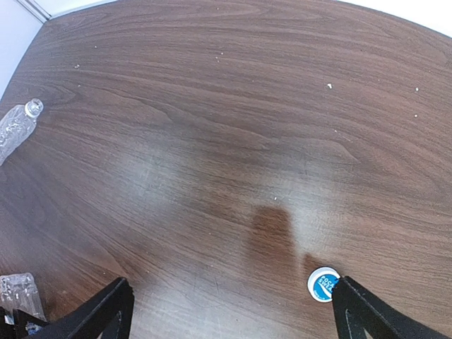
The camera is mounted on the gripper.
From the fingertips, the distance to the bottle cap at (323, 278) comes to 12.5 centimetres.
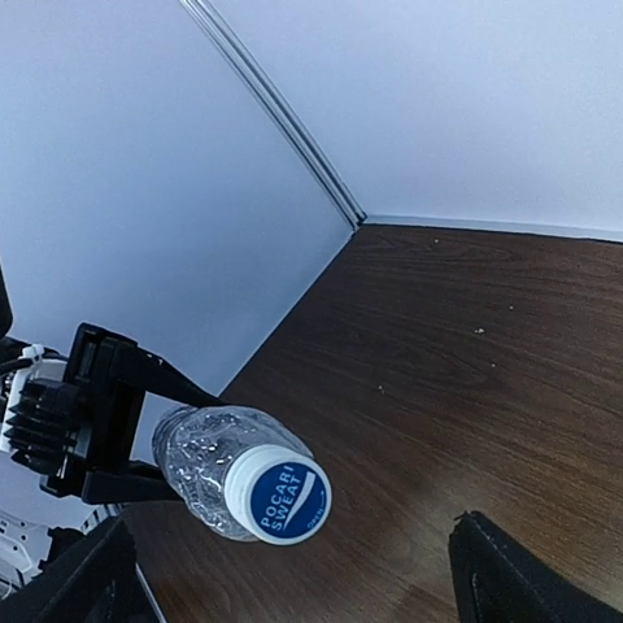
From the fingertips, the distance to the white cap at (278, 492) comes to 2.5 centimetres.
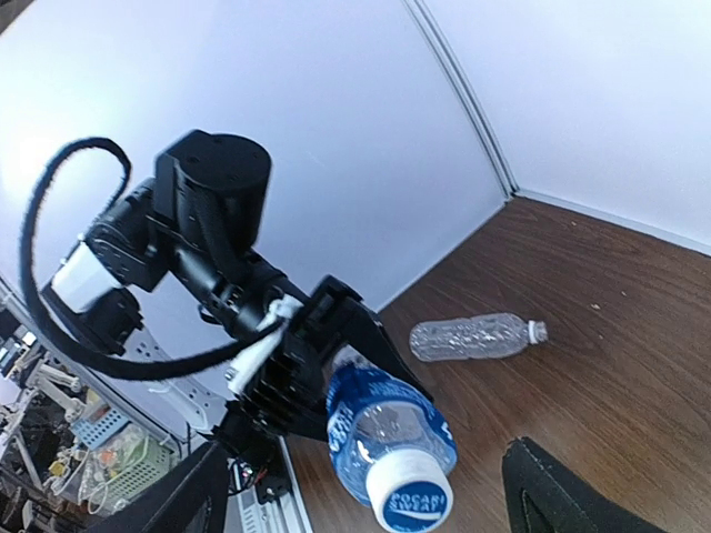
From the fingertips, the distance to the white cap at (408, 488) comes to 3.9 centimetres.
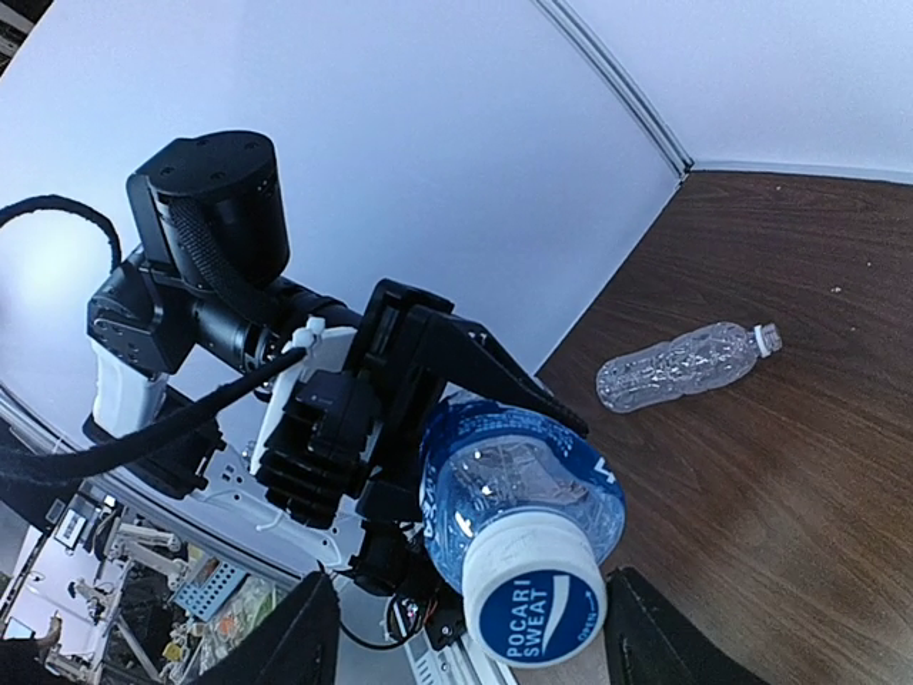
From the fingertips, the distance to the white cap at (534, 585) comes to 1.6 centimetres.
